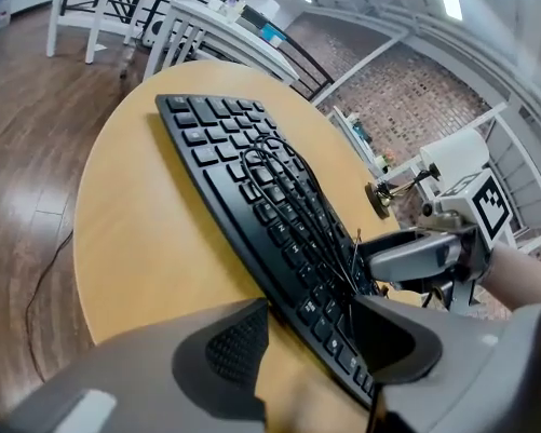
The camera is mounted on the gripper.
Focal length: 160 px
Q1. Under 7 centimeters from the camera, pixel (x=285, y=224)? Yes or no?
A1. no

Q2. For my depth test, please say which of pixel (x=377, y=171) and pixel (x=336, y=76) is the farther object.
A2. pixel (x=336, y=76)

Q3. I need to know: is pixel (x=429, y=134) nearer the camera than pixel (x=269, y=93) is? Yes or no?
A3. no

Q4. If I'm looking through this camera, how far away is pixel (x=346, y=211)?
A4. around 28.0 centimeters

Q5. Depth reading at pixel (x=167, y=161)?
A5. around 11.4 centimeters

